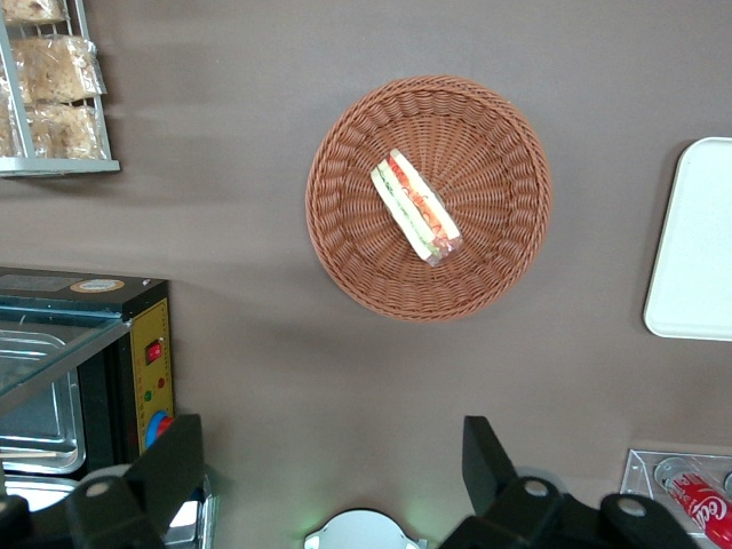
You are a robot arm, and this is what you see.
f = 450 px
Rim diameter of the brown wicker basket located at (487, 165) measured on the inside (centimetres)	27.5
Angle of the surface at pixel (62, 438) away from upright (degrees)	81
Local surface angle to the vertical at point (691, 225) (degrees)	90
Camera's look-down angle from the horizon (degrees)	76
